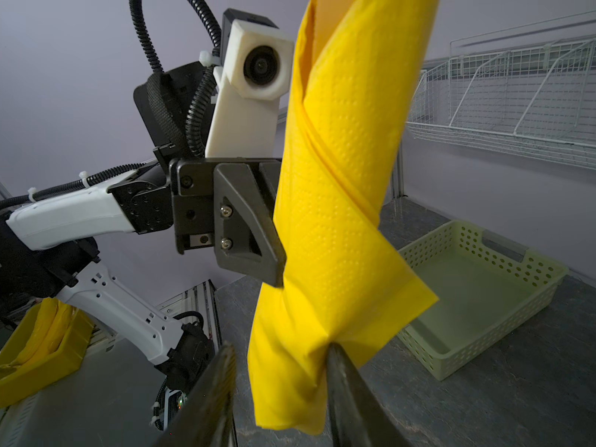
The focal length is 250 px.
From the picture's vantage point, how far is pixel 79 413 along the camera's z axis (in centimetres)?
54.1

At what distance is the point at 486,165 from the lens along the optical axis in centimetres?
63.7

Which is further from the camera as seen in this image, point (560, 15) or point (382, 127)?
point (560, 15)

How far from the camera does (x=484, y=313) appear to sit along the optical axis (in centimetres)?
51.5

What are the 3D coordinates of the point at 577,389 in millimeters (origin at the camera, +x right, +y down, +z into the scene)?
(406, 226, 405)

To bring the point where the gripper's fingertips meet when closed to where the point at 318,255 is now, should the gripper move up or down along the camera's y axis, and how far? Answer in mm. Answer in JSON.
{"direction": "up", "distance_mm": 37}

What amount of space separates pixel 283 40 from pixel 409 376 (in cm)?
51.9

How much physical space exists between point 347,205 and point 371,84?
3.0 cm

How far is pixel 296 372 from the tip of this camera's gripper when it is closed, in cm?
1.7

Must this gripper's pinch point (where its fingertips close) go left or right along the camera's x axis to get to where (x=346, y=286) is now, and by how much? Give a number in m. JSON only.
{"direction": "right", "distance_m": 0.024}

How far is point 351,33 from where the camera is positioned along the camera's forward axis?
6.1 centimetres

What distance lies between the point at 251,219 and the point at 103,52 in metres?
0.62

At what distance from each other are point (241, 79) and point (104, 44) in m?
0.58

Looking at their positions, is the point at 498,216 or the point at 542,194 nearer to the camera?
the point at 542,194

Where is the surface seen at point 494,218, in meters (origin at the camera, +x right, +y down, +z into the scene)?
(0.492, -0.012, 0.670)

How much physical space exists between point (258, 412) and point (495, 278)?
2.027ft

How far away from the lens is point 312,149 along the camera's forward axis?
2.92 inches

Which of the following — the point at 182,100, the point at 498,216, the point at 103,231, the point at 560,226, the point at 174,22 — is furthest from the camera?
the point at 498,216

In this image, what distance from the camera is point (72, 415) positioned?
54.1 cm

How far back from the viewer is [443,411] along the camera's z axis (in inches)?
16.38

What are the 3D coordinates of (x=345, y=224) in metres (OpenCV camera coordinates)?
(0.014, 0.000, 0.078)

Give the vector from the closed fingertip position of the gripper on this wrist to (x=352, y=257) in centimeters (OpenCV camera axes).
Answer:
(2.5, -3.7, -1.5)

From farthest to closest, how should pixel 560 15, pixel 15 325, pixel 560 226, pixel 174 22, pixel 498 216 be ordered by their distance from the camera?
pixel 15 325 → pixel 498 216 → pixel 560 226 → pixel 174 22 → pixel 560 15

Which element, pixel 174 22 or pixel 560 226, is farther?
pixel 560 226

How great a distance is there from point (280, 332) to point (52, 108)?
697mm

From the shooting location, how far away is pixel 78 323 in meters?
0.68

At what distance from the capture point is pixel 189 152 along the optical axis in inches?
7.70
